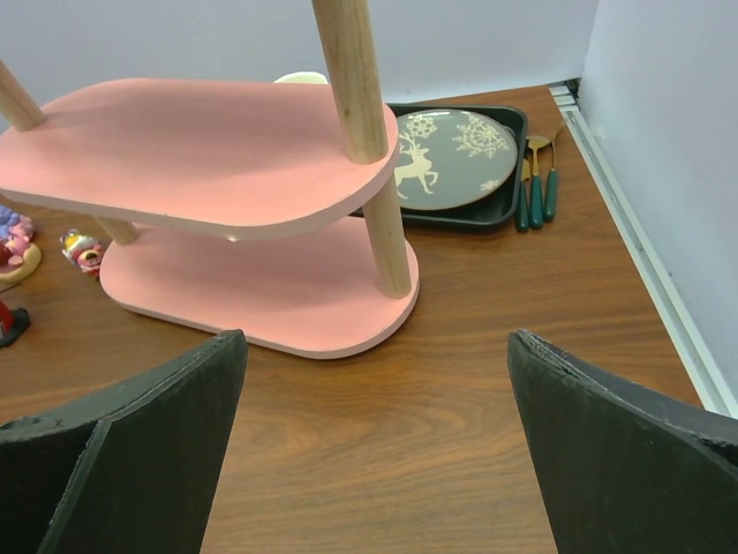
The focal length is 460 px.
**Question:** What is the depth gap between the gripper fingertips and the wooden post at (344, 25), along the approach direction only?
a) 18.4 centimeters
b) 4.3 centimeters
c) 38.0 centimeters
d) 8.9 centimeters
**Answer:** a) 18.4 centimeters

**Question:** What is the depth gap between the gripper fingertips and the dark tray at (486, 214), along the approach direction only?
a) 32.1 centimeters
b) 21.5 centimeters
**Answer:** a) 32.1 centimeters

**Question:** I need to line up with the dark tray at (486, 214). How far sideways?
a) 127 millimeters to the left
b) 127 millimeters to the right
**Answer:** b) 127 millimeters to the right

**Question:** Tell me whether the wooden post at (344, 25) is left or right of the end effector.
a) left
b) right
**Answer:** a) left

